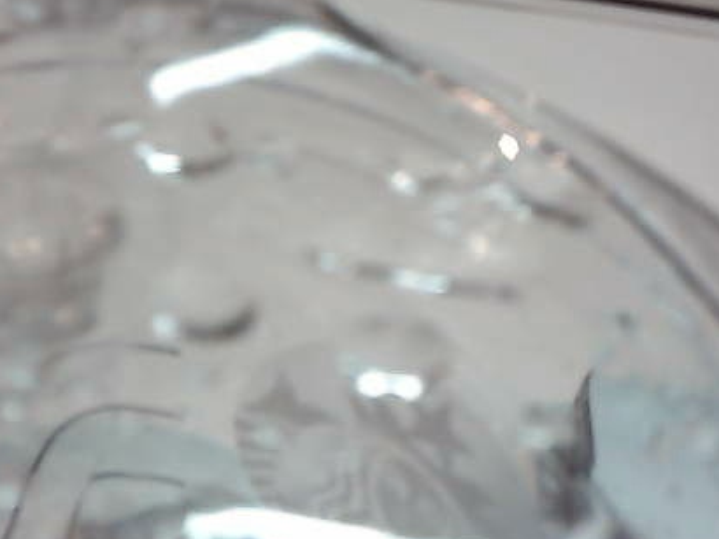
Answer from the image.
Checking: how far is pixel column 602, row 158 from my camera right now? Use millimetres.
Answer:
about 272 millimetres
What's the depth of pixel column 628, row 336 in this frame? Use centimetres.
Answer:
about 21.8 centimetres
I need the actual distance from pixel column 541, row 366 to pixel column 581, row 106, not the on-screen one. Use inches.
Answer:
about 5.0 inches
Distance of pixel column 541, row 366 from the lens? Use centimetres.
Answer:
about 20.9 centimetres
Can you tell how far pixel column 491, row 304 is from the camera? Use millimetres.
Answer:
about 228 millimetres
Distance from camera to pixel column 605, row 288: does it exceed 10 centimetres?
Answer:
yes
